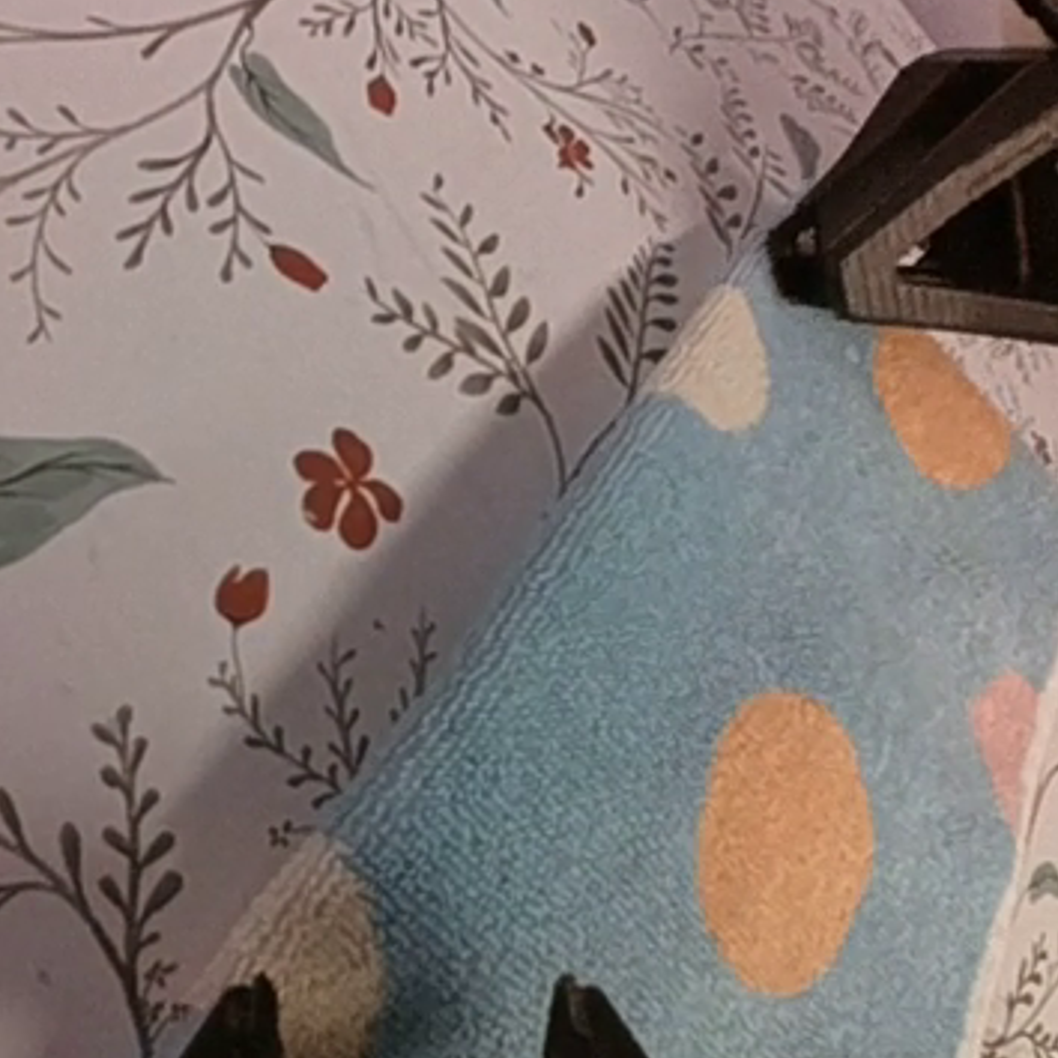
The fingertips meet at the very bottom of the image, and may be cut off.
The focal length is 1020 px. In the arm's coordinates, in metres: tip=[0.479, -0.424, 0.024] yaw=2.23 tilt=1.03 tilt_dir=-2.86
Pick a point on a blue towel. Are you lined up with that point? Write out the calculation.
Blue towel: at (694, 781)
Going straight down, the gripper lands at: (394, 1027)
Offset right in the picture ≈ 0.047 m
Offset up in the picture ≈ 0.031 m
Picture right, in the arm's axes = (cos(yaw), sin(yaw)) = (cos(2.23), sin(2.23)) = (-0.612, 0.790)
Picture up, in the arm's axes = (-sin(yaw), cos(yaw)) = (-0.790, -0.612)
Move = offset right · picture right + offset up · picture up = 0.047 · (-0.612, 0.790) + 0.031 · (-0.790, -0.612) = (-0.053, 0.018) m
Target = tip + move = (0.479, -0.424) + (-0.053, 0.018) = (0.426, -0.406) m
Distance to move = √((-0.053)² + 0.018²) = 0.056 m
Lined up (within 0.02 m)? 0.056 ≥ 0.02, so no
